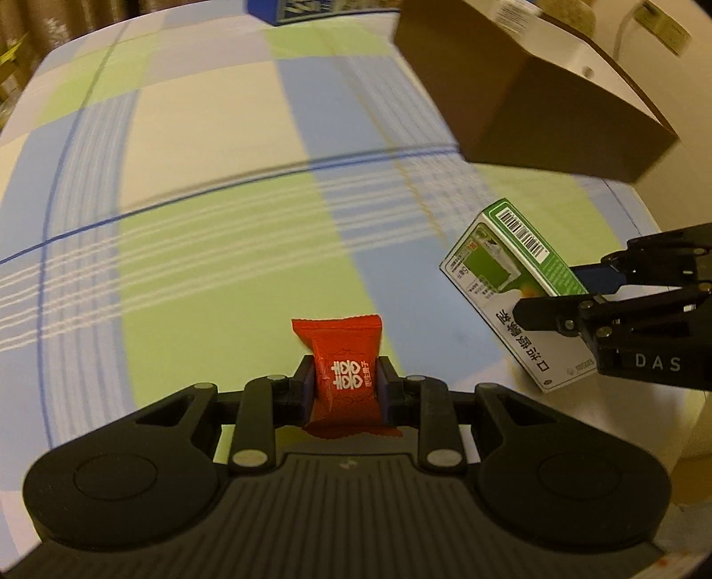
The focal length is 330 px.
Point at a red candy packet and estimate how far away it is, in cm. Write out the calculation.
Position in the image: (345, 346)
Opposite edges: (340, 319), (353, 434)
Apparent size = √((353 - 340)² + (434 - 319)²) = 116 px
Real size ≈ 5.6 cm
Depth = focal length · real size / apparent size = 330 · 5.6 / 116 = 15.9 cm
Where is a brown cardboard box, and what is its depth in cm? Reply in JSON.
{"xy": [510, 105], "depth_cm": 21.2}
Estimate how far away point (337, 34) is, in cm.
34.9
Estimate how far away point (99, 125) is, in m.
0.225
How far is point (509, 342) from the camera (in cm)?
19.4
